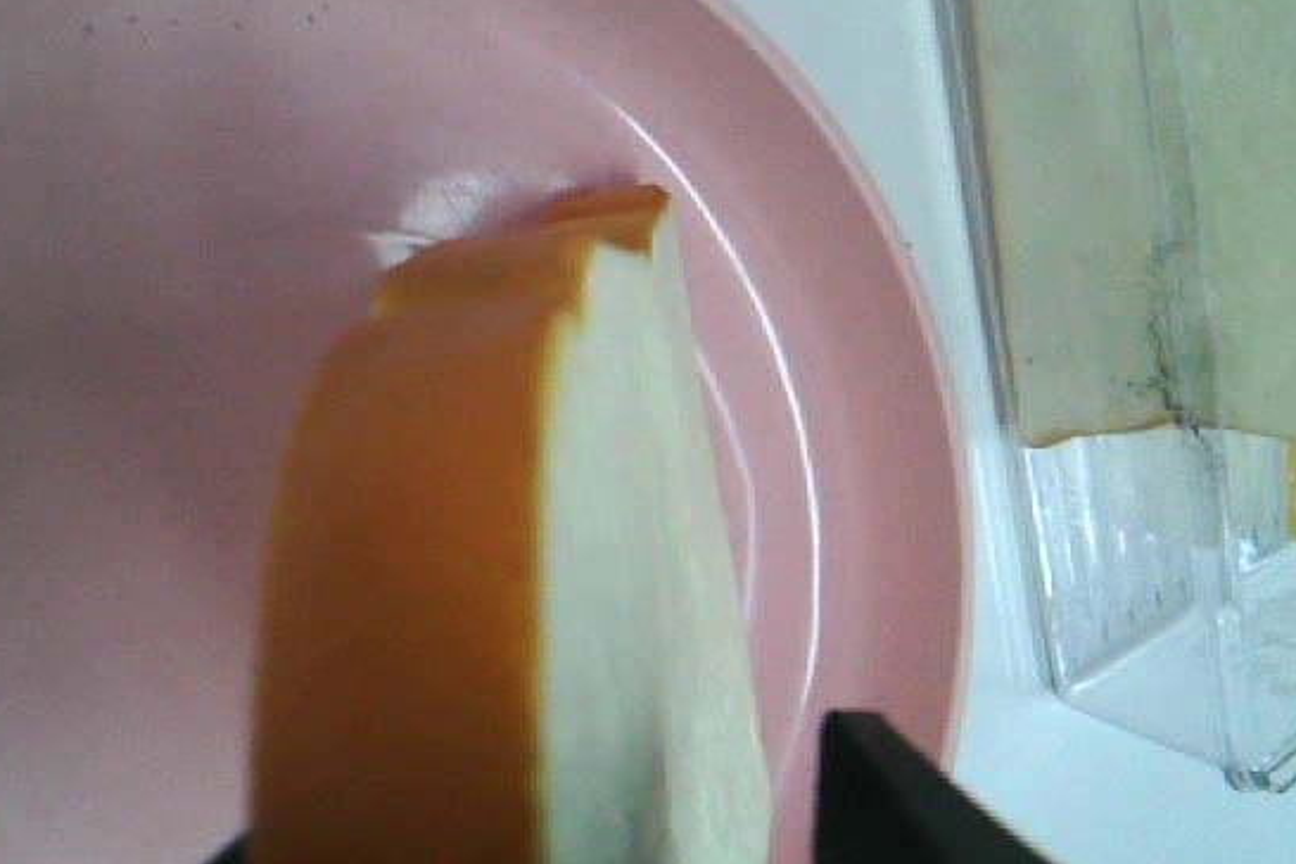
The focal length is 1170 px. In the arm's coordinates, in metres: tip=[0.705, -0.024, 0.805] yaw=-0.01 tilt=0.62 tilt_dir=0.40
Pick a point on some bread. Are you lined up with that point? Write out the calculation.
Bread: at (511, 810)
Where the gripper would land if lowered vertically: (364, 653)
Offset right in the image ≈ -0.036 m, ignoring height (the point only appears right of the landing spot because of the viewpoint)
Offset up in the image ≈ 0.022 m, ignoring height (the point only appears below the landing spot because of the viewpoint)
Image right, in the arm's axes = (cos(yaw), sin(yaw)) = (cos(-0.01), sin(-0.01)) = (1.000, -0.010)
Image up, in the arm's axes = (-sin(yaw), cos(yaw)) = (0.010, 1.000)
Move = offset right · image right + offset up · image up = -0.036 · (1.000, -0.010) + 0.022 · (0.010, 1.000) = (-0.036, 0.022) m
New position = tip + move = (0.705, -0.024) + (-0.036, 0.022) = (0.669, -0.002) m
Distance to move = √((-0.036)² + 0.022²) = 0.042 m
Lined up (within 0.02 m)? 0.042 ≥ 0.02, so no
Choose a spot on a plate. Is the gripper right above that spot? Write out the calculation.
Plate: at (136, 188)
Where the gripper would land if lowered vertically: (364, 653)
Offset right in the image ≈ -0.030 m
Offset up in the image ≈ 0.065 m
Image right, in the arm's axes = (cos(yaw), sin(yaw)) = (cos(-0.01), sin(-0.01)) = (1.000, -0.010)
Image up, in the arm's axes = (-sin(yaw), cos(yaw)) = (0.010, 1.000)
Move = offset right · image right + offset up · image up = -0.030 · (1.000, -0.010) + 0.065 · (0.010, 1.000) = (-0.029, 0.065) m
New position = tip + move = (0.705, -0.024) + (-0.029, 0.065) = (0.676, 0.041) m
Distance to move = √((-0.029)² + 0.065²) = 0.071 m
Lined up (within 0.02 m)? 0.071 ≥ 0.02, so no
